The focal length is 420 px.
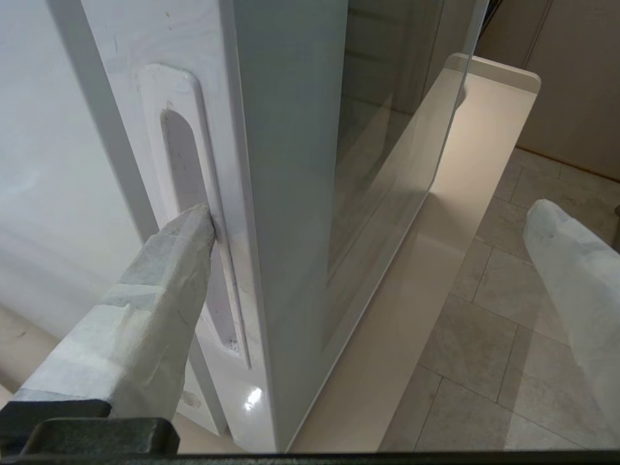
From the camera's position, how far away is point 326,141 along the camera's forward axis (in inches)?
6.17

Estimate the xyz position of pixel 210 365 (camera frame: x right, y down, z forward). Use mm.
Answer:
(-50, 68, 217)

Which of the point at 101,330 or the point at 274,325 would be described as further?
the point at 274,325

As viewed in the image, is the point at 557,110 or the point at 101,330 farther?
the point at 557,110

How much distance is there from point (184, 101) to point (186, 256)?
0.04 metres

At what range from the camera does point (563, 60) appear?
1799mm

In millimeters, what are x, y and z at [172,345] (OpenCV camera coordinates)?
(-32, 26, 98)

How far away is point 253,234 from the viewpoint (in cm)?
12.9

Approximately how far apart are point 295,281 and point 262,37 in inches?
4.21

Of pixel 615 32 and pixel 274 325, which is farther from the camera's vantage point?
pixel 615 32

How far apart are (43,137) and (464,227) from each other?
46.5 cm

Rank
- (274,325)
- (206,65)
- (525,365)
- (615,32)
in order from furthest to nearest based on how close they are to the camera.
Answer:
(615,32), (525,365), (274,325), (206,65)

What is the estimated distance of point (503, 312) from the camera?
4.868ft

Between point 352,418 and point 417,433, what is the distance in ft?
3.24

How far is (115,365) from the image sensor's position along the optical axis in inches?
3.27

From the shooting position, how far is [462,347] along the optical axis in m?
1.38

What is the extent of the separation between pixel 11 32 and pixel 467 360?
1.46 meters

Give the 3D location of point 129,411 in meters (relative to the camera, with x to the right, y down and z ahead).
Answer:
(-0.034, 0.034, 0.081)

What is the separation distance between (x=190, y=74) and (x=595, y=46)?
216.6 cm

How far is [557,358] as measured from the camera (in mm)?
1377

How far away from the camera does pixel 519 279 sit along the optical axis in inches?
62.48

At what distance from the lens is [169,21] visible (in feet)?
0.30

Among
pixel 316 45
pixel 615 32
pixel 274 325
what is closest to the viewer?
pixel 316 45
